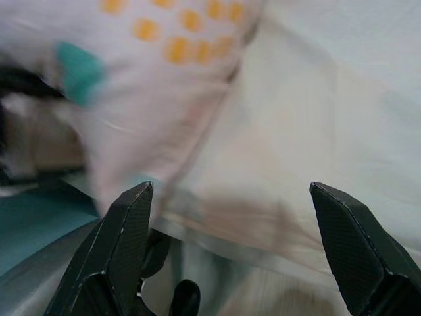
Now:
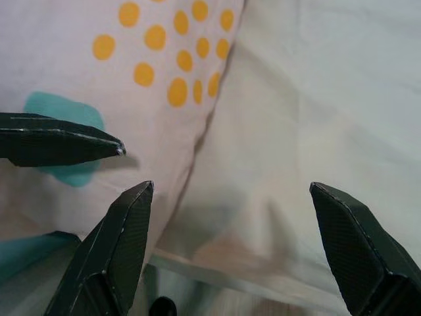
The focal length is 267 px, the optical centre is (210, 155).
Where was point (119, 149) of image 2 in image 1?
moved
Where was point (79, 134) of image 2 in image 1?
moved
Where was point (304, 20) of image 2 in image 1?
out of view
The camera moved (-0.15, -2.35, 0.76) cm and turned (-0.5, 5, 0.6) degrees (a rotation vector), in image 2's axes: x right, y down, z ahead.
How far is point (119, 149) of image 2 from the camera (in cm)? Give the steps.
Match in image 1: it moved, so can't triangulate
Depth: about 12.8 cm
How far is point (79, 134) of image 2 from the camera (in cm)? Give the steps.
Match in image 1: it moved, so can't triangulate
Depth: about 12.0 cm
